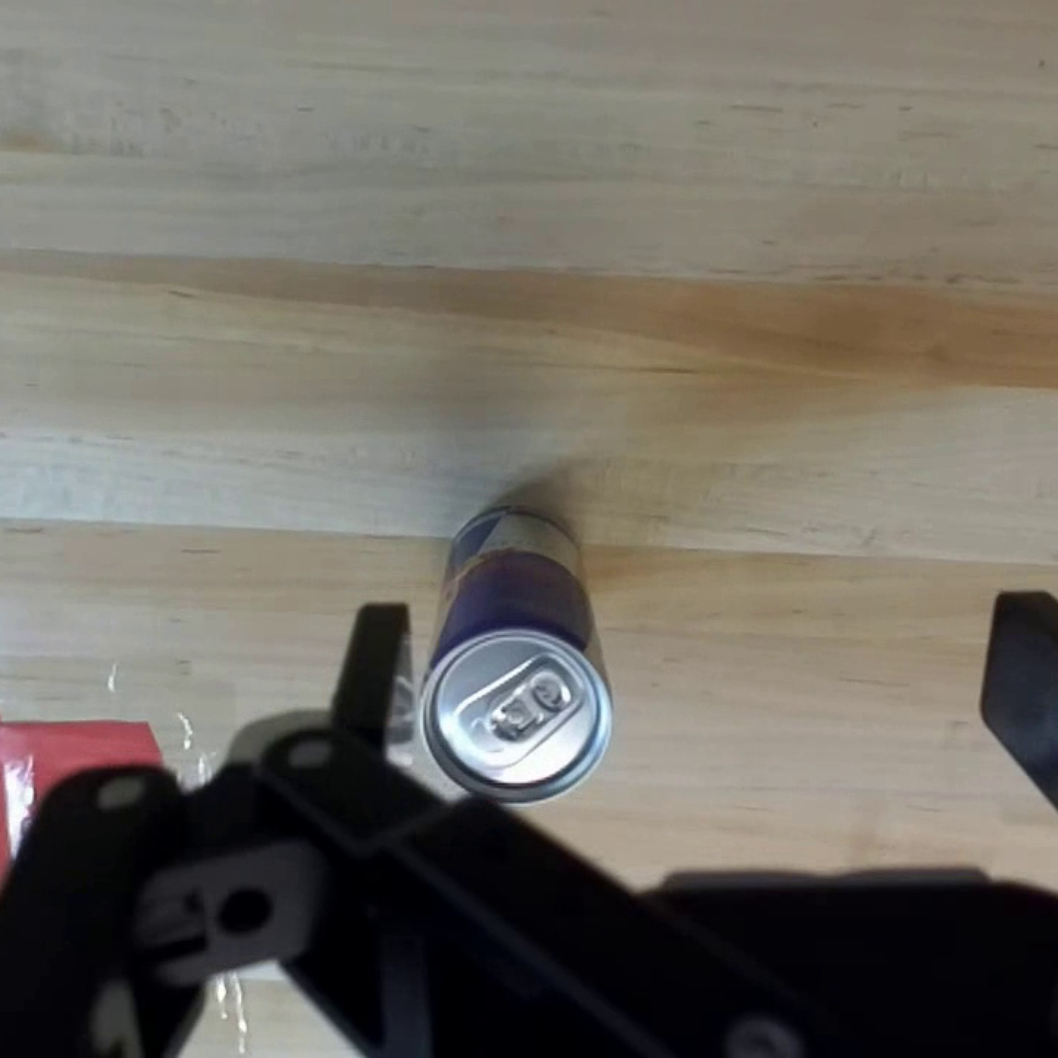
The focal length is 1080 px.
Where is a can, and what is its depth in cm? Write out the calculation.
Location: (516, 692)
Edge pixels: (435, 638), (603, 672)
Apparent size = √((603 - 435)² + (672 - 638)²) = 171 px
Actual size ≈ 4.7 cm
Depth = focal length · actual size / apparent size = 1080 · 4.7 / 171 = 29.7 cm
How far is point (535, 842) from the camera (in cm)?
9.5
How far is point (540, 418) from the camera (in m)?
0.400
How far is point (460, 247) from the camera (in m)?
0.385
